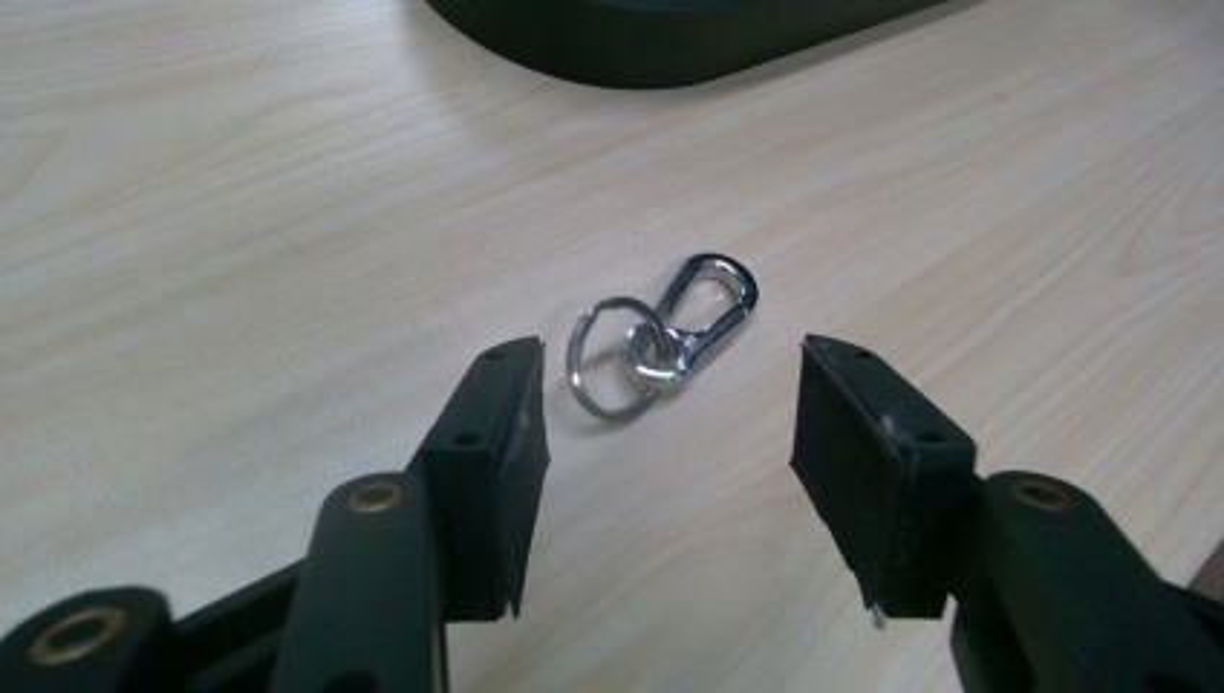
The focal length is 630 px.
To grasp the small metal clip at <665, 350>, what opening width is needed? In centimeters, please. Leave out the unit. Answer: 2.3
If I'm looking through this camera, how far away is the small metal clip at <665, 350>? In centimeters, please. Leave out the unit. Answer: 16.0
